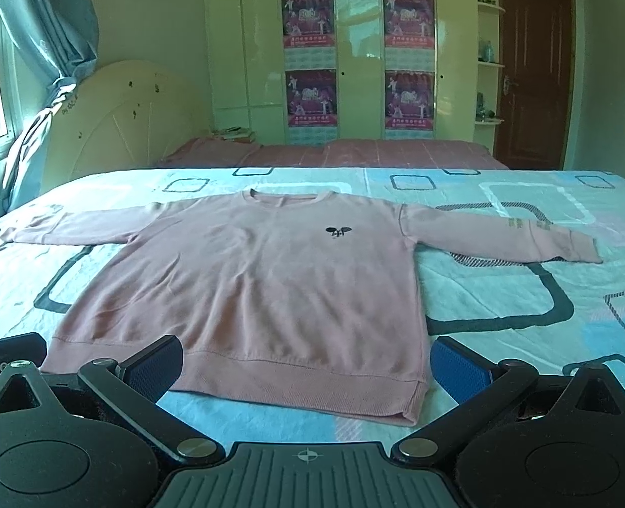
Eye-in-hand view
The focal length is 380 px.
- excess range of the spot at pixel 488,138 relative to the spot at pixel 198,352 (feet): 8.0
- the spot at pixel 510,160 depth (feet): 10.0
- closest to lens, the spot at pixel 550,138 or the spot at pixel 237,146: spot at pixel 237,146
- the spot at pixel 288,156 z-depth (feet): 6.9
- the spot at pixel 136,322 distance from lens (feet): 1.5
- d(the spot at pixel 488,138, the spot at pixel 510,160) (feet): 1.3
